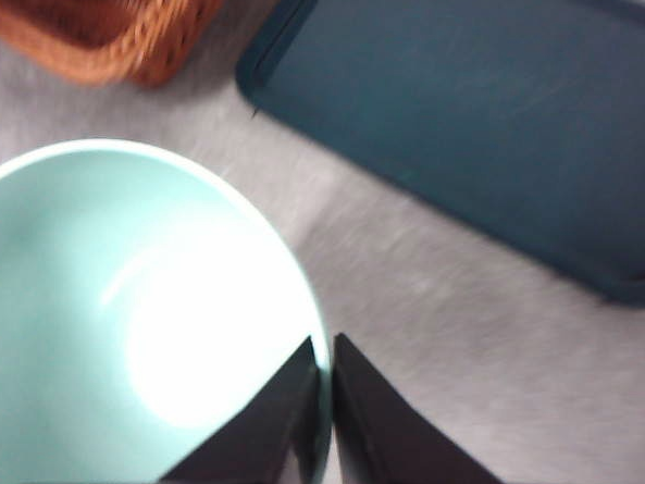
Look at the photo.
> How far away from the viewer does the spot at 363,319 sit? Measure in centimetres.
25.5
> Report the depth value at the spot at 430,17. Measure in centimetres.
29.0
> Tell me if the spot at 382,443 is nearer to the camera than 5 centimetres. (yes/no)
No.
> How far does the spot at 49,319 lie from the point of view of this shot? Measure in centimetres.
16.2
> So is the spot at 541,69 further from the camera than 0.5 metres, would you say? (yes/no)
No.
